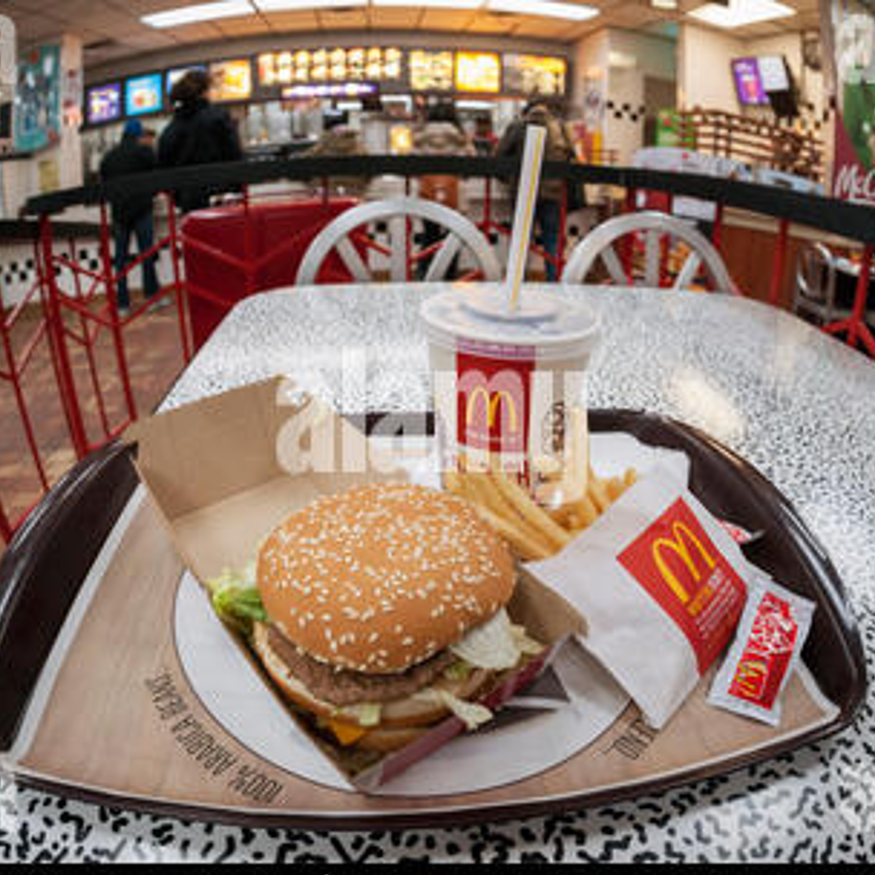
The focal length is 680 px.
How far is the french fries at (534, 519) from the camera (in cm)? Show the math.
Endpoints: (444, 483), (634, 482)
Actual size ≈ 20.2 cm
Size in pixels = √((634 − 444)² + (483 − 482)²) = 190 px
Distance from the camera = focal length × actual size / size in pixels = 680 × 20.2 / 190 = 72.3 cm
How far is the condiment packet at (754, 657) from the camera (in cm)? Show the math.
Endpoints: (785, 588), (738, 715)
Actual size ≈ 11.1 cm
Size in pixels = √((785 − 738)² + (715 − 588)²) = 135 px
Distance from the camera = focal length × actual size / size in pixels = 680 × 11.1 / 135 = 55.9 cm
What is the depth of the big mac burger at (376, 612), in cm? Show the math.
Endpoints: (306, 504), (475, 729)
Actual size ≈ 23.3 cm
Size in pixels = √((475 − 306)² + (729 − 504)²) = 281 px
Distance from the camera = focal length × actual size / size in pixels = 680 × 23.3 / 281 = 56.4 cm
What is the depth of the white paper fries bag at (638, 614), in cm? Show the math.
Endpoints: (531, 564), (665, 725)
Actual size ≈ 17.3 cm
Size in pixels = √((665 − 531)² + (725 − 564)²) = 209 px
Distance from the camera = focal length × actual size / size in pixels = 680 × 17.3 / 209 = 56.3 cm
